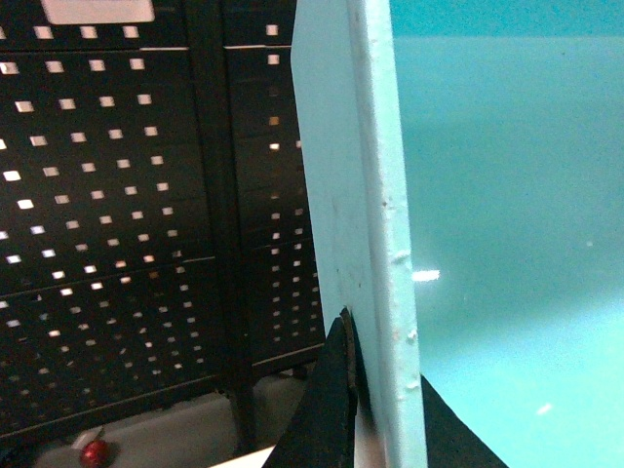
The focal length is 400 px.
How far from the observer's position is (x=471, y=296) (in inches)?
6.59

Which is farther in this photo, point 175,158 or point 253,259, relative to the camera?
point 253,259

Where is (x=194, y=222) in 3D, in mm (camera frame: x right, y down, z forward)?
(-179, -30, 555)

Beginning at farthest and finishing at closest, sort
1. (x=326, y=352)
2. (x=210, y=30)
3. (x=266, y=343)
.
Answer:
(x=266, y=343), (x=210, y=30), (x=326, y=352)

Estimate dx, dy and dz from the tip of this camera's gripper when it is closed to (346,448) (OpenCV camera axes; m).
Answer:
(-0.005, 0.010, -0.038)

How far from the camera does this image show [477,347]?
16.6cm

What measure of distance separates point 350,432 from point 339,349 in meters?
0.019

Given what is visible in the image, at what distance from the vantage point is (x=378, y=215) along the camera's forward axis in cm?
6.1

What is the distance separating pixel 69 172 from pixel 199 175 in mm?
145

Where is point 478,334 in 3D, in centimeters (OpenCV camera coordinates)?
(6.6, 3.8, 16.7)

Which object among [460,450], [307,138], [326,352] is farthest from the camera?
[307,138]

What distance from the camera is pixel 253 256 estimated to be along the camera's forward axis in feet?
2.050

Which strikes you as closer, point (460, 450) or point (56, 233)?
point (460, 450)

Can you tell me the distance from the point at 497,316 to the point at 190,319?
575mm

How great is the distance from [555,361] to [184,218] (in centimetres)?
48.1

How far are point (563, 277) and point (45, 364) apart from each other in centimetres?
69.5

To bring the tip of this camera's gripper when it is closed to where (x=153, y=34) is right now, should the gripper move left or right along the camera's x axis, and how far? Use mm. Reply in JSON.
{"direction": "left", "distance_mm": 171}

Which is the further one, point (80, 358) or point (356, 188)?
point (80, 358)

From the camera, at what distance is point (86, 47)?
0.371m

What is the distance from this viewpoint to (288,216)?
608 mm

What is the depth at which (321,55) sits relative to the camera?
0.090 metres

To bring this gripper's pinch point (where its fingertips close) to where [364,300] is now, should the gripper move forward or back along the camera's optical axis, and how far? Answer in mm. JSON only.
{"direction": "back", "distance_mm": 25}

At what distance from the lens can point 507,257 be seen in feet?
0.567

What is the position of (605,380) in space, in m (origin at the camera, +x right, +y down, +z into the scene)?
(0.122, 0.059, 0.170)

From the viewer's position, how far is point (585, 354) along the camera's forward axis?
0.175 metres

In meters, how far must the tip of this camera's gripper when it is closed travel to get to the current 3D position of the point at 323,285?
0.049

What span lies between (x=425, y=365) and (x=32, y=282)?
55.1cm
